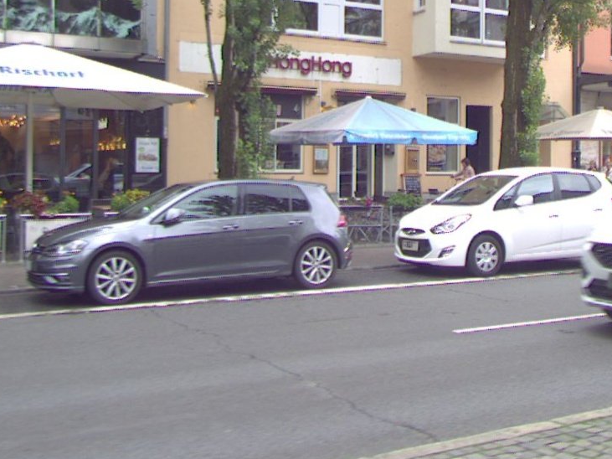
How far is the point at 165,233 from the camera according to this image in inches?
398

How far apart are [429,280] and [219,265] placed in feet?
9.31

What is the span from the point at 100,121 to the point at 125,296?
15417mm

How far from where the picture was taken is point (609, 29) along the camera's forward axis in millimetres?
28152

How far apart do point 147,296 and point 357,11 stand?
1609cm

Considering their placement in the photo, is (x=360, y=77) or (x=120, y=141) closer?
(x=120, y=141)

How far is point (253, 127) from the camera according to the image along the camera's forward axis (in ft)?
52.7

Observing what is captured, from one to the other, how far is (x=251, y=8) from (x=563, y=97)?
15153mm

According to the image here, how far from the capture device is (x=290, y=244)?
10870mm

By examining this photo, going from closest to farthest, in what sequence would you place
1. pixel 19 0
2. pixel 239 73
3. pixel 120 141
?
pixel 239 73
pixel 19 0
pixel 120 141

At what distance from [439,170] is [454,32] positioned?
4043mm

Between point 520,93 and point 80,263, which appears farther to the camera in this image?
point 520,93

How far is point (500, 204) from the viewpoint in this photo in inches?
489

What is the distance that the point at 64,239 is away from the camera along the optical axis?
9874mm

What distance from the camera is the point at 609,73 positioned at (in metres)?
25.4

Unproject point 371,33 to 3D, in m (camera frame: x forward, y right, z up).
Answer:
(23.66, 1.93, 5.52)

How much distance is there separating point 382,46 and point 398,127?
7.65m

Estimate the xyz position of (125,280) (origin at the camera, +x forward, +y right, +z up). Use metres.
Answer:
(9.91, -2.11, -0.56)

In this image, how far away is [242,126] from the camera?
16.2 m

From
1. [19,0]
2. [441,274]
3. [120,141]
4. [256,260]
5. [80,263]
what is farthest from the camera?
[120,141]

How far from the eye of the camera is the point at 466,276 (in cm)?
1137

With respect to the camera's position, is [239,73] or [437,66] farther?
[437,66]

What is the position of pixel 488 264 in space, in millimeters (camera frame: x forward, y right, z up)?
(12493, 2792, -499)
